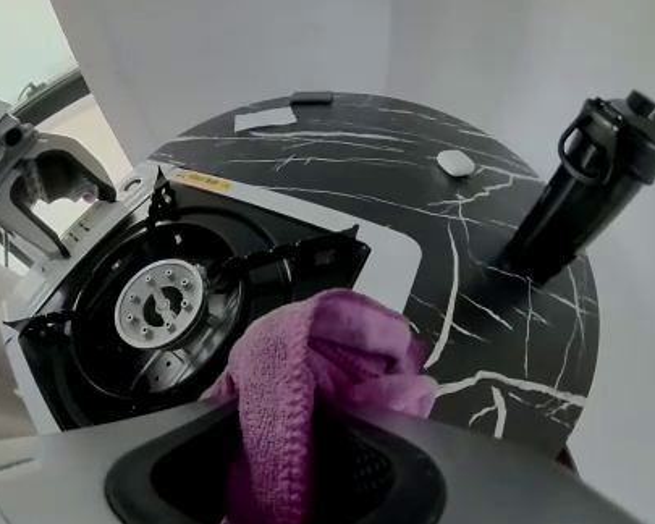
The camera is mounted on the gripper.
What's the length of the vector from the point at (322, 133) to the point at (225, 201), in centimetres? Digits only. 32.3
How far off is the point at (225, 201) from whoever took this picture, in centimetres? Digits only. 19.3
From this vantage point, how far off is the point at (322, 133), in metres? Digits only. 0.441
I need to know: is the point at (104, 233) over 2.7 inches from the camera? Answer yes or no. yes
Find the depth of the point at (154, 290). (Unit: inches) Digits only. 5.7
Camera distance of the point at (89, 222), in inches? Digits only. 6.9
